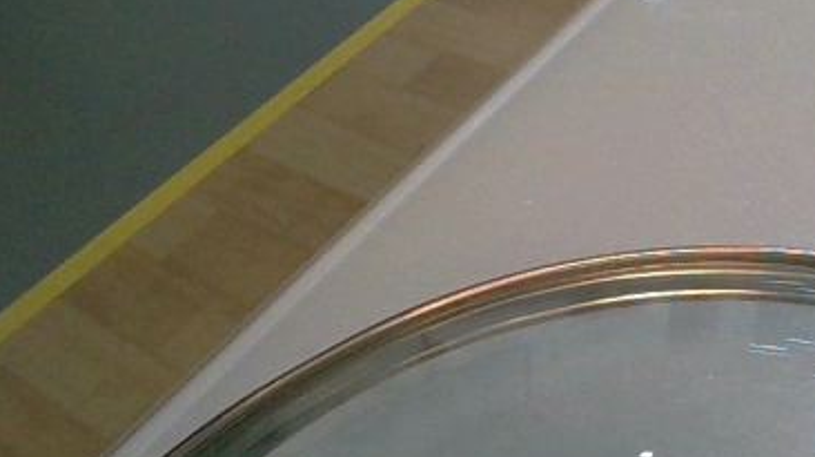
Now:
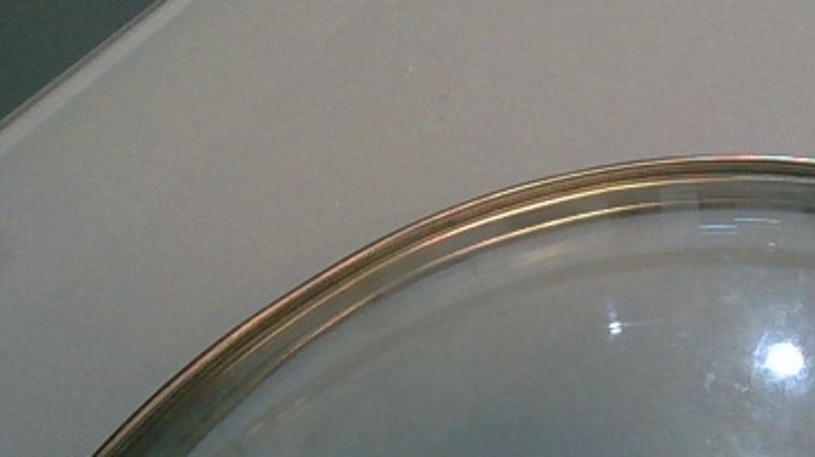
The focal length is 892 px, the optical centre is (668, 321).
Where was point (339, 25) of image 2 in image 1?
[552, 205]
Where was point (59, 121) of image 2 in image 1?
[326, 281]
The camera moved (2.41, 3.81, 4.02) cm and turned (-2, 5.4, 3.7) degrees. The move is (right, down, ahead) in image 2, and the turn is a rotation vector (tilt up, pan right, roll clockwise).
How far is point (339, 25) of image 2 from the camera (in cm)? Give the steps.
In image 1: (552, 205)
Lens distortion: small
Without the rotation = (552, 205) rotated by (2, -5.4, -3.7) degrees = (456, 182)
Parallax in y = 182 − 25 = 157 px
Pixels from centre = 182 − 321 = -139 px
Depth = (focal length × move down − pixels from centre × move ahead) / parallax = (892 × 3.81 − (-139) × 4.02) / 157 = (3398.52 − (-558.78)) / 157 = 3957.3 / 157 = 25.2 cm
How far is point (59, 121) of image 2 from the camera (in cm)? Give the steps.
In image 1: (326, 281)
Lens distortion: too large to triangulate
Estimated depth ≈ 23.2 cm
